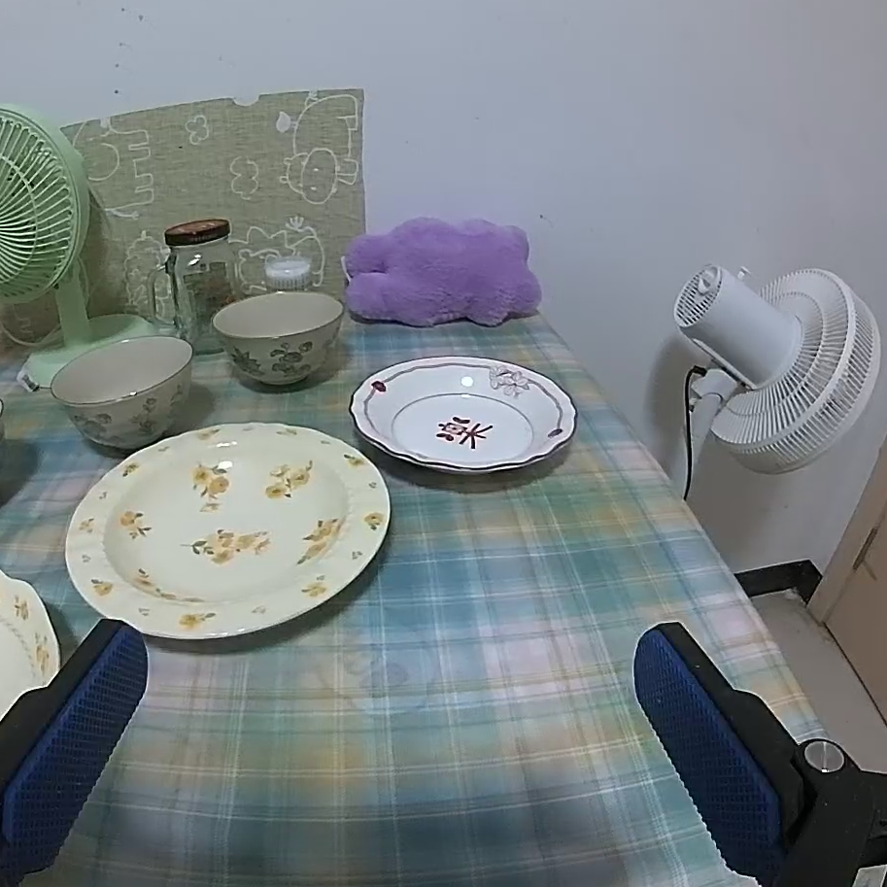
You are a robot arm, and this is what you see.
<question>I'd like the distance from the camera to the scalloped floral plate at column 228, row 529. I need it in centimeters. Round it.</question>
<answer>39 centimeters.</answer>
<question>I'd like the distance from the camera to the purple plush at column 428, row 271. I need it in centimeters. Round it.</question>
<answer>66 centimeters.</answer>
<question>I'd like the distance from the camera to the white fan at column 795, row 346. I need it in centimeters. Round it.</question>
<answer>61 centimeters.</answer>
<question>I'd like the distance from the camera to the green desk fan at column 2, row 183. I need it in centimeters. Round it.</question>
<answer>43 centimeters.</answer>
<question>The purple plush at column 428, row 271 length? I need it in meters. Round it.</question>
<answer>0.22 meters.</answer>
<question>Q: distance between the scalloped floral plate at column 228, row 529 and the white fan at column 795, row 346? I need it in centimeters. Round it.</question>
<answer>67 centimeters.</answer>
